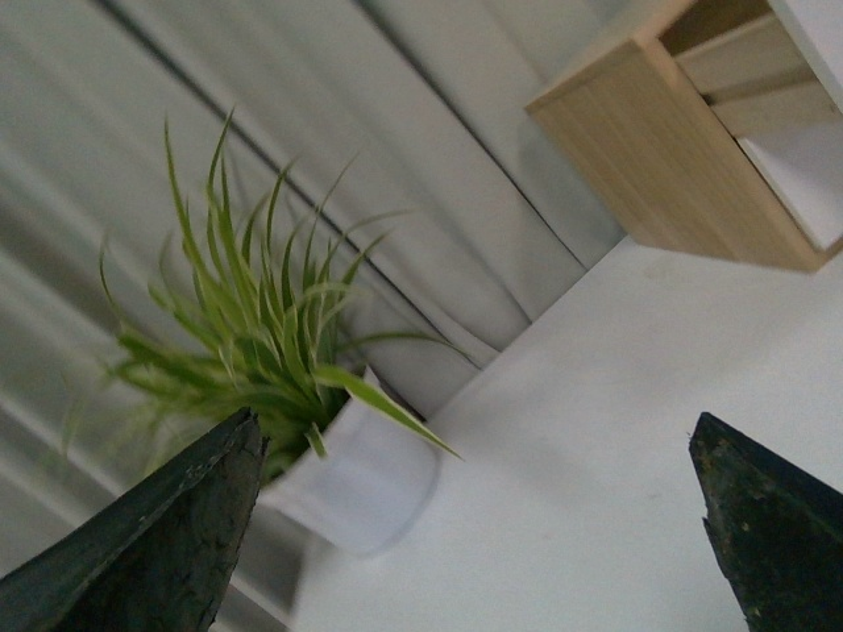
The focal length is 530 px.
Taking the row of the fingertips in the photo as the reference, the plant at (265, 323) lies above it.
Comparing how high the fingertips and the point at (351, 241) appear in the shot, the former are lower.
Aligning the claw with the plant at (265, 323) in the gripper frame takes 14.9 cm to the left and 16.8 cm down.
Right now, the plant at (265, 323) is 40.2 cm from the gripper tips.
